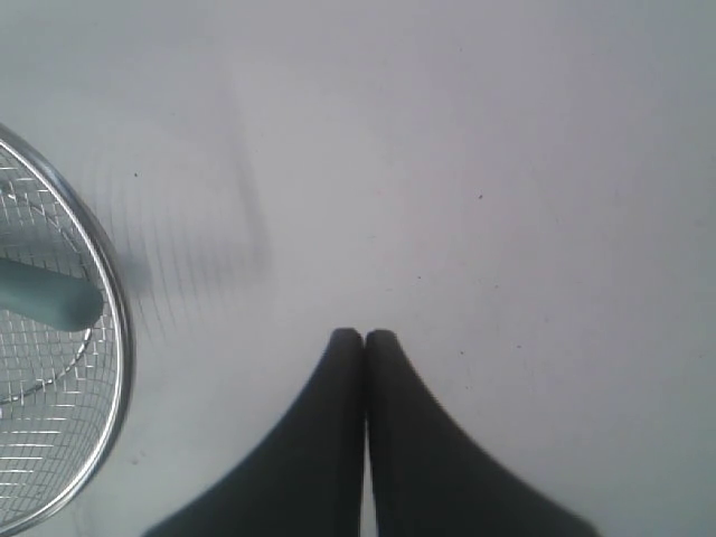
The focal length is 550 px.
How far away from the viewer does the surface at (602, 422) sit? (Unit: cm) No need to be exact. 26 centimetres
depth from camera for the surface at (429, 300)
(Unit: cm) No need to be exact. 26 centimetres
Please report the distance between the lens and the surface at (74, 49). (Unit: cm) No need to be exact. 26 centimetres
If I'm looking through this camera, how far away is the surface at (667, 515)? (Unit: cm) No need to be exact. 27 centimetres
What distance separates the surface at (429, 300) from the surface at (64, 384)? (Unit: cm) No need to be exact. 19 centimetres
